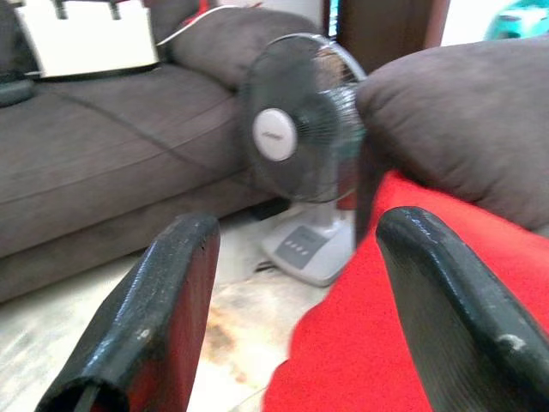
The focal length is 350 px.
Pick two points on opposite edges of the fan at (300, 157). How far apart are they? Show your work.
Real size: about 55.7 cm
Opposite edges: (299, 278), (303, 33)
Apparent size = sqrt((303 - 299)^2 + (278 - 33)^2) = 245 px
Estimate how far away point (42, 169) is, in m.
0.665
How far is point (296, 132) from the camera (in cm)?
65.1
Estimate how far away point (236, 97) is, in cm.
83.7
